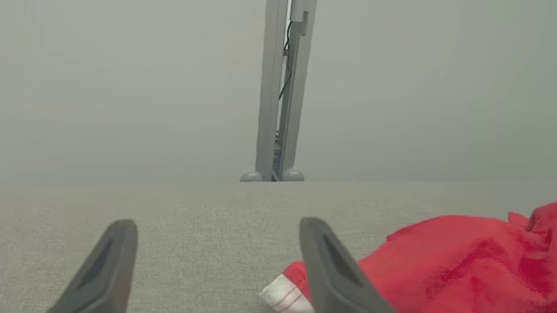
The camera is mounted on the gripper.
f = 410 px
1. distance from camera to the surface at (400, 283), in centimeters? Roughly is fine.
25 centimeters.
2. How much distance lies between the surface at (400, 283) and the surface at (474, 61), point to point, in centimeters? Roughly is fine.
Roughly 58 centimeters in a straight line.
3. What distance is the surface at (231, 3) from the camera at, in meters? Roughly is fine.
Maybe 0.61 meters.
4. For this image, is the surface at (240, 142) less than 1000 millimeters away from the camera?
Yes.
